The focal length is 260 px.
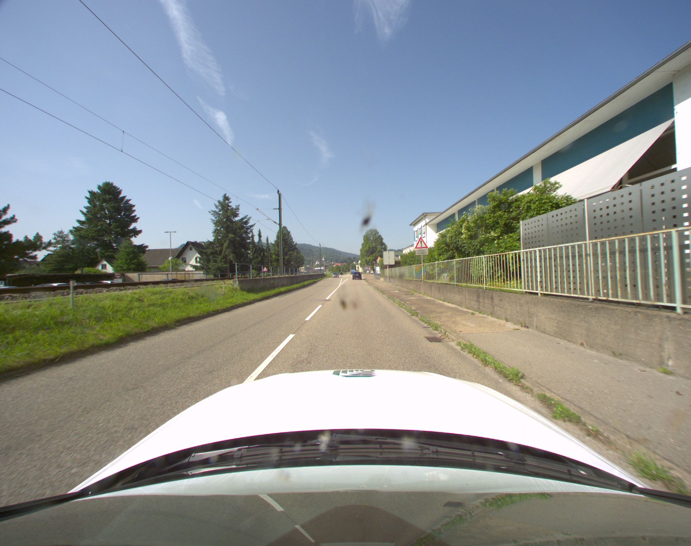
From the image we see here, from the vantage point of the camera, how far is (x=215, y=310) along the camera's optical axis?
33.1 ft

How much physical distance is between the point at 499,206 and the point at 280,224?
73.5 ft

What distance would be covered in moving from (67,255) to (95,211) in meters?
13.0

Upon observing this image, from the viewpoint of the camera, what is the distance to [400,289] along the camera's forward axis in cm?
2059

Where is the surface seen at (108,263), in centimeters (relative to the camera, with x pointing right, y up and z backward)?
(-5198, 179, -5563)

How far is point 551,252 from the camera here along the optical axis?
18.3 ft

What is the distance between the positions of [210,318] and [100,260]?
234 ft

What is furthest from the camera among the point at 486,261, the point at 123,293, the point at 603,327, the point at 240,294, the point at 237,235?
the point at 237,235

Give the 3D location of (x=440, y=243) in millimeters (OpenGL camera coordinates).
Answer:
(5021, 1550, -14484)

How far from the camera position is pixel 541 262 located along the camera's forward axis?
613 centimetres

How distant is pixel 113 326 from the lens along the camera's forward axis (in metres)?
6.20

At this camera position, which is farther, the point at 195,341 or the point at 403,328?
the point at 403,328

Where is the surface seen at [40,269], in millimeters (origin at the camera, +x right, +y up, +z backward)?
(-60451, 445, -50513)

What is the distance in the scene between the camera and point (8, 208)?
17.8 m

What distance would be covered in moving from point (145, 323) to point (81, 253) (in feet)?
247

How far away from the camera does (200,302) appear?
10.4 m

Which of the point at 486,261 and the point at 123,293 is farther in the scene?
the point at 486,261

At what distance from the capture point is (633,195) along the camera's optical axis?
13.2 feet

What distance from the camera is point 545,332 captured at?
18.2 feet

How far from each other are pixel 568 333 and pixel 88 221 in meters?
86.5

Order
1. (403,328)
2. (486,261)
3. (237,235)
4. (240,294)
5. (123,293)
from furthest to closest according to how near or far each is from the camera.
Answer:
(237,235), (240,294), (486,261), (123,293), (403,328)

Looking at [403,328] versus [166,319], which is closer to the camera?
[403,328]

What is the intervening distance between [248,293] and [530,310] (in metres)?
13.8
